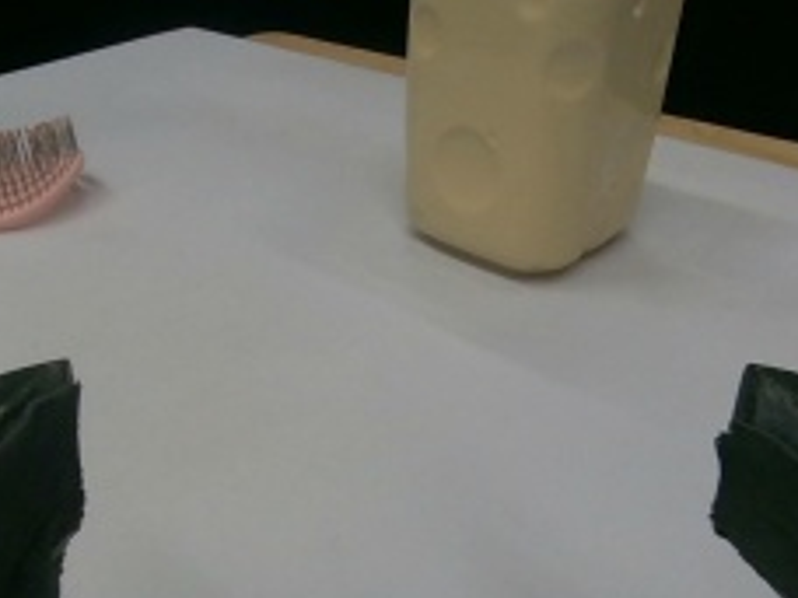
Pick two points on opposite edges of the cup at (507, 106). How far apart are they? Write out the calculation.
Real span ≈ 9.7 cm
Endpoints: (406, 100), (658, 117)
Apparent span = √((658 − 406)² + (117 − 100)²) = 253 px
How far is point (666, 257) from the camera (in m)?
0.318
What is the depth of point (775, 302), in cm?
28.7
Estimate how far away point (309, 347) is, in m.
0.275
